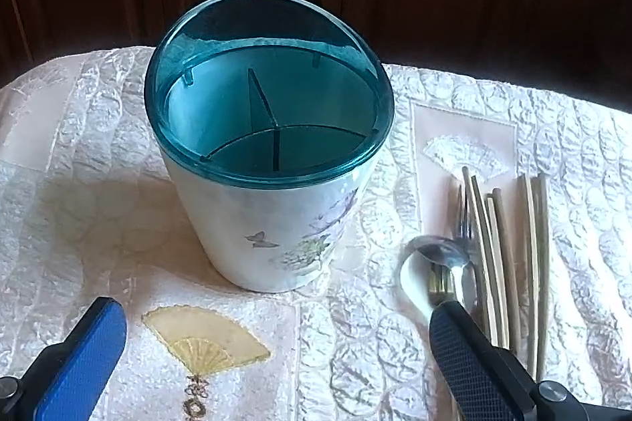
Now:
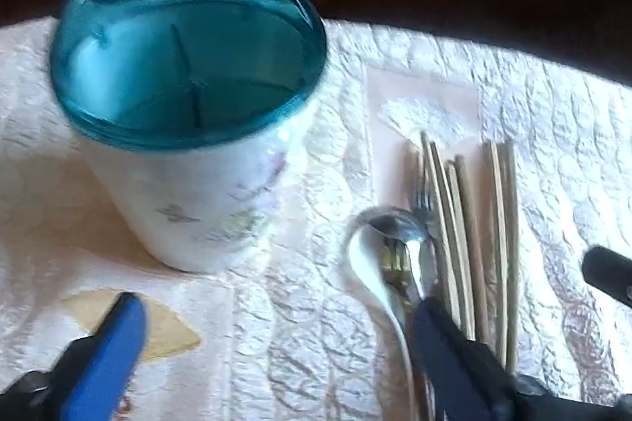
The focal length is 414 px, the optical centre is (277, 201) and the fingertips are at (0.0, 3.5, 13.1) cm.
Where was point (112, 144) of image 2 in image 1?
[212, 179]
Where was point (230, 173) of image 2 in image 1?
[313, 207]
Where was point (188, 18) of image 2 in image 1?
[264, 63]
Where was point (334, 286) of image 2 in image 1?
[388, 306]
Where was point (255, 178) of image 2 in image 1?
[331, 212]
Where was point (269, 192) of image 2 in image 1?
[340, 223]
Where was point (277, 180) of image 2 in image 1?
[347, 213]
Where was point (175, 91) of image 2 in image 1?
[255, 130]
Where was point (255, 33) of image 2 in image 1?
[325, 81]
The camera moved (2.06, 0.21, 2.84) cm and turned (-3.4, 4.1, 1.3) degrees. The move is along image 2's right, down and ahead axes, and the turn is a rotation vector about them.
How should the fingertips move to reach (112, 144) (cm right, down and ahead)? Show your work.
Match in image 1: (212, 179)
Lens distortion: too large to triangulate
Depth by eye ≈ 13.6 cm
Right of the camera ≈ -5.8 cm
Down from the camera ≈ -2.0 cm
Offset = (right, down, depth) − fingertips = (-5.8, -2.0, 13.6) − (0.0, 3.5, 13.1) = (-5.8, -5.5, 0.5) cm
If I closed now, would that point be between the fingertips? no
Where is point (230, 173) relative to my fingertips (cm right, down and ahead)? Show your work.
Match in image 1: (313, 207)
Lens distortion: small
Corrected for the turn = (313, 207) rotated by (3.4, -4.1, -1.3) degrees = (283, 182)
Shift in x = 283 − 230 = 53 px
Pixels from centre = 283 − 277 = 6 px
Depth = (focal length × move right − pixels from centre × move ahead) / shift = (414 × 2.06 − 6 × 2.84) / 53 = (852.84 − 17.04) / 53 = 835.8 / 53 = 15.8 cm
Right of the camera = (x − centre x) × depth / focal length = (230 − 277) × 15.8 / 414 = -1.8 cm
Down from the camera = (y − centre y) × depth / focal length = (173 − 201) × 15.8 / 414 = -1.1 cm
Offset = (right, down, depth) − fingertips = (-1.8, -1.1, 15.8) − (0.0, 3.5, 13.1) = (-1.8, -4.6, 2.7) cm
If I closed now, would that point be between the fingertips? no
